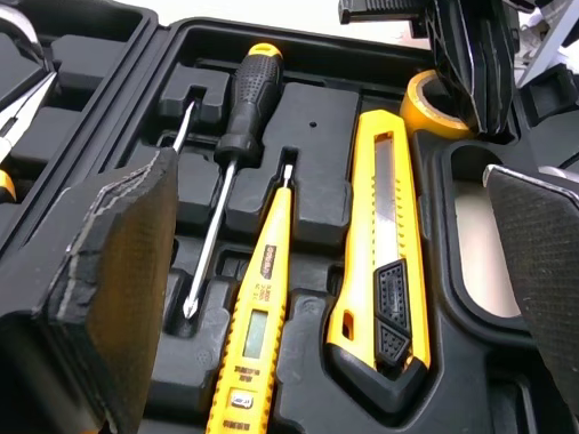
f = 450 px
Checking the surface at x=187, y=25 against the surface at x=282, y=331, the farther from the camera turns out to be the surface at x=187, y=25.
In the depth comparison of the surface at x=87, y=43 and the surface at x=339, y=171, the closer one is the surface at x=339, y=171.
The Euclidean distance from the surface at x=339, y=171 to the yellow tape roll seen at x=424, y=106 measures 60 mm.
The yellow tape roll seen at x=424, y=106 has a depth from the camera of 217 mm.
